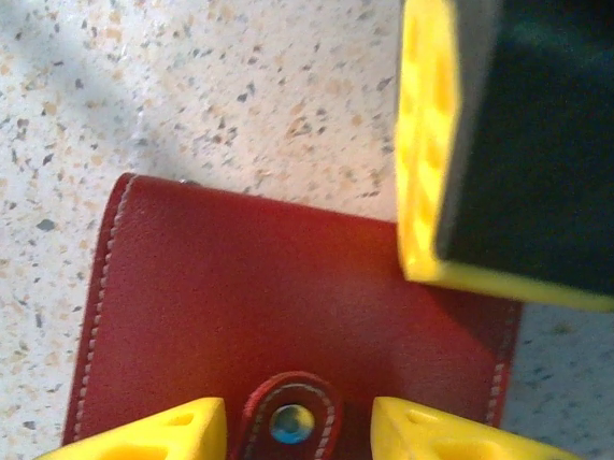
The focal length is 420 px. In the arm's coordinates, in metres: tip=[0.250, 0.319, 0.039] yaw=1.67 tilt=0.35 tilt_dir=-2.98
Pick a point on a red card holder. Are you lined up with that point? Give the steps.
Red card holder: pixel (265, 305)
Where the gripper would land: (298, 407)
Gap right in the image ≈ -0.008 m
Gap up in the image ≈ 0.024 m
Image right, in the arm's axes = (cos(yaw), sin(yaw)) = (cos(1.67), sin(1.67)) = (-0.099, 0.995)
Image up, in the arm's axes = (-sin(yaw), cos(yaw)) = (-0.995, -0.099)
Move = gap right * image right + gap up * image up = -0.008 * (-0.099, 0.995) + 0.024 * (-0.995, -0.099) = (-0.023, -0.010) m
Target = tip + move = (0.250, 0.319) + (-0.023, -0.010) = (0.227, 0.309) m
Length of the move = sqrt((-0.023)^2 + (-0.010)^2) = 0.025 m
Lined up (within 0.02 m)? 0.025 >= 0.02, so no
